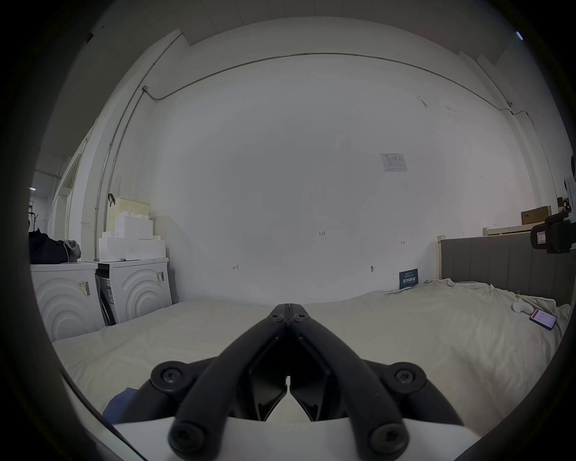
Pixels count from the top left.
What's the distance from my viewpoint to the surface at (x=363, y=271)? 109.9cm
What's the depth of the surface at (x=359, y=228) in this frame? 113.0cm
how far past the surface at (x=201, y=327) is the surface at (x=372, y=198), depth-wise 44.7cm
